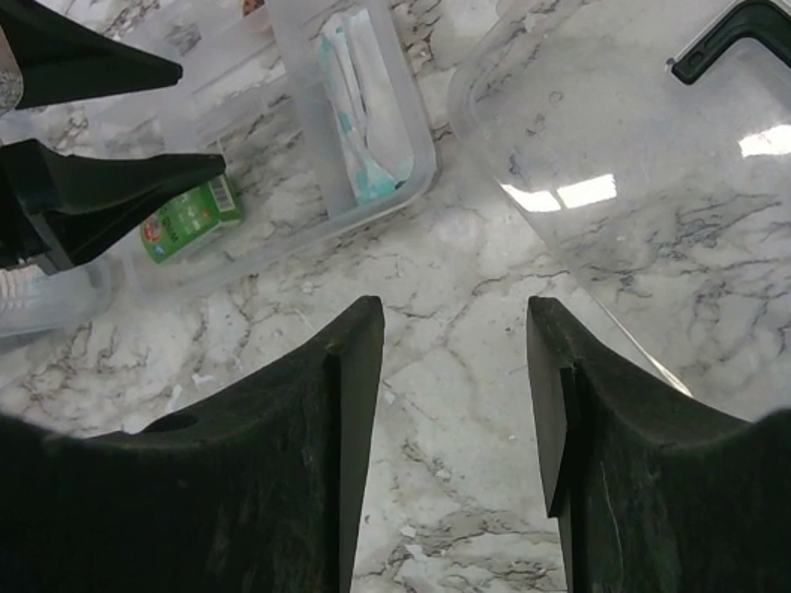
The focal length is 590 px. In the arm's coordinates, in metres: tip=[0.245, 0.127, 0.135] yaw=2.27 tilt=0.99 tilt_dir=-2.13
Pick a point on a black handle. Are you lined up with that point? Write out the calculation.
Black handle: at (757, 18)
Spot straight below the gripper: (580, 285)
Offset right in the picture ~ 0.073 m
Offset up in the picture ~ 0.096 m
Picture right, in the arm's axes = (cos(yaw), sin(yaw)) = (cos(2.27), sin(2.27)) = (-0.644, 0.765)
Picture up, in the arm's axes = (-sin(yaw), cos(yaw)) = (-0.765, -0.644)
Move = offset right * picture right + offset up * picture up = 0.073 * (-0.644, 0.765) + 0.096 * (-0.765, -0.644) = (-0.120, -0.006) m
Target = tip + move = (0.245, 0.127) + (-0.120, -0.006) = (0.125, 0.121) m
Distance to move = sqrt((-0.120)**2 + (-0.006)**2) = 0.120 m
Lined up (within 0.02 m)? 0.120 >= 0.02, so no
